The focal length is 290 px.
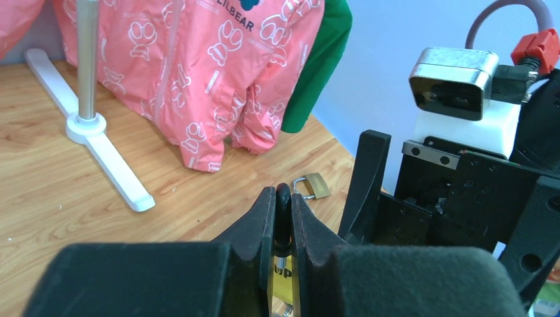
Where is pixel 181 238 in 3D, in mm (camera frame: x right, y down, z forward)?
(-172, 128, 471)

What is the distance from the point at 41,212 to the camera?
396mm

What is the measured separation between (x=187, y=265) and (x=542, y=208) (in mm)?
181

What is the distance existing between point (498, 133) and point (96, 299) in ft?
0.679

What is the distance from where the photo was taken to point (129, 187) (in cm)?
45.8

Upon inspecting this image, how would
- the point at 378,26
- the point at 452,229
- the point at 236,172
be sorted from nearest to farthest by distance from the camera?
the point at 452,229 → the point at 236,172 → the point at 378,26

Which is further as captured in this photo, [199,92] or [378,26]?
[378,26]

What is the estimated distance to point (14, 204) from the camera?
0.386 meters

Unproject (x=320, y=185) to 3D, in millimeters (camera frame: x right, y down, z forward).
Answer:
(87, 58, 701)

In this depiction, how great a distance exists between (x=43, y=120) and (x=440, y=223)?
591 mm

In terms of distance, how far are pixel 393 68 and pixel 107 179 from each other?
0.725 m

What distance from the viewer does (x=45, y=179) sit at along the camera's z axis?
421mm

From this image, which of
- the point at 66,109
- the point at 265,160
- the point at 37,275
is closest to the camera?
the point at 37,275

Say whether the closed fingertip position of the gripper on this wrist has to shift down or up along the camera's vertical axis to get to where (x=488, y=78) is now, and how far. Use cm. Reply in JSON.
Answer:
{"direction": "up", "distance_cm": 6.3}

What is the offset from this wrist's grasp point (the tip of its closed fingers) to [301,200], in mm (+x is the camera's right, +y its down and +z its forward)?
(8, -1, -24)

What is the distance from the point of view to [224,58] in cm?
42.2

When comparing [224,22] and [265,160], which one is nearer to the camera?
[224,22]

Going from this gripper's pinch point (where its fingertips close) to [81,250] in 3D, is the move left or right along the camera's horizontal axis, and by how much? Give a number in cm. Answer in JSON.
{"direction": "left", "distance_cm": 2.4}

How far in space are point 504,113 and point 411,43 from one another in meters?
0.658

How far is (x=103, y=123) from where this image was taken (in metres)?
0.491

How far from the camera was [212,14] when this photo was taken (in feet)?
1.249

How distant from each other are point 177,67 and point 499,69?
399mm

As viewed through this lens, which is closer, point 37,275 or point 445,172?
point 445,172

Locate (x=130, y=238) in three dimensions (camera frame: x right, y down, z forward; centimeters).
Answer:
(-23.7, 11.8, 43.3)

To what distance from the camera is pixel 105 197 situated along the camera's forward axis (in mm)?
450

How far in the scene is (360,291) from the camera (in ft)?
0.103

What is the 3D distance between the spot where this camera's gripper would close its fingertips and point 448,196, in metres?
0.117
